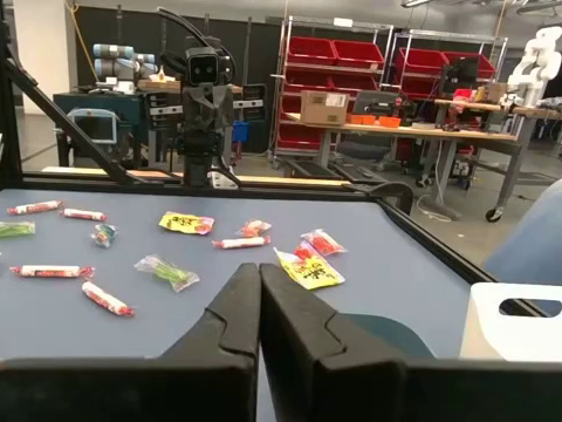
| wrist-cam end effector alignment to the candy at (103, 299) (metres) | left by 0.137, down by 0.165 |
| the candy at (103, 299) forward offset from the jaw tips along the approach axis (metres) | 0.238 |
